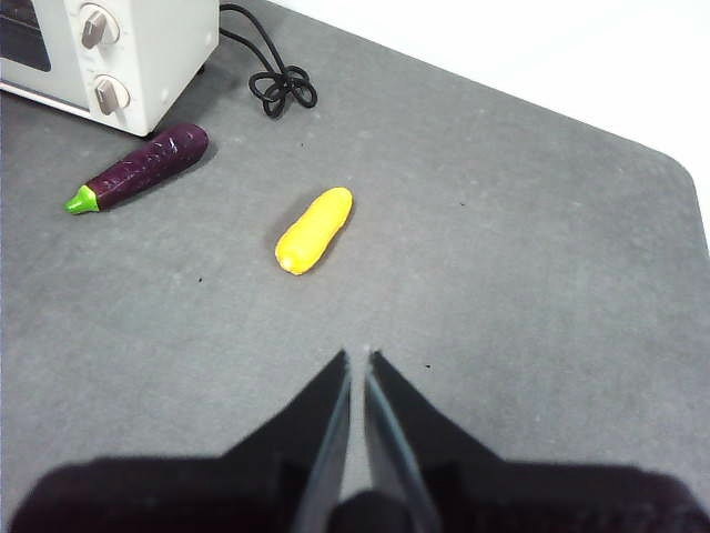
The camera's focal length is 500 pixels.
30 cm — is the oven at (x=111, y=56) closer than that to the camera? no
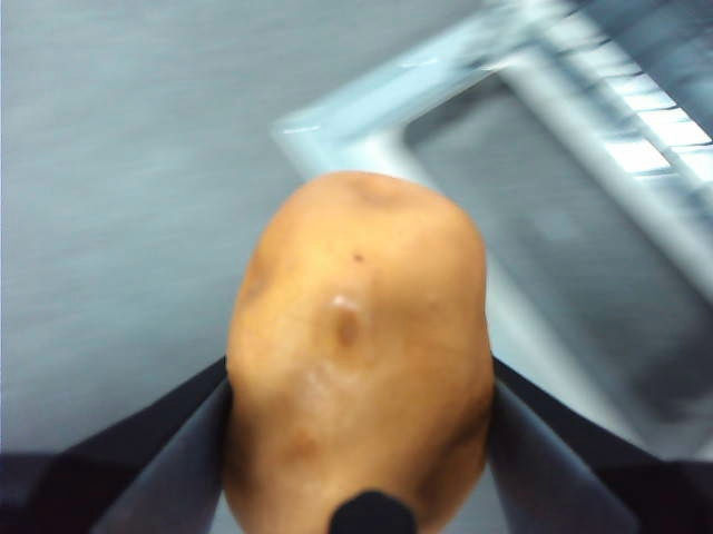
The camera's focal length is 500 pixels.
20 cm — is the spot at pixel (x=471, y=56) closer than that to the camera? no
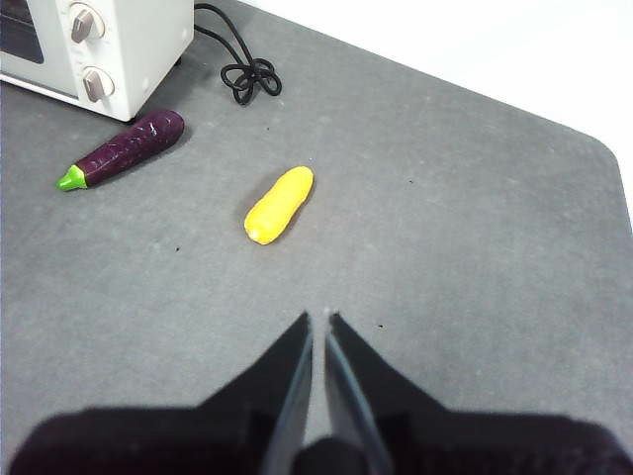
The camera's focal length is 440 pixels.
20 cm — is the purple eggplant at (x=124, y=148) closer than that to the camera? no
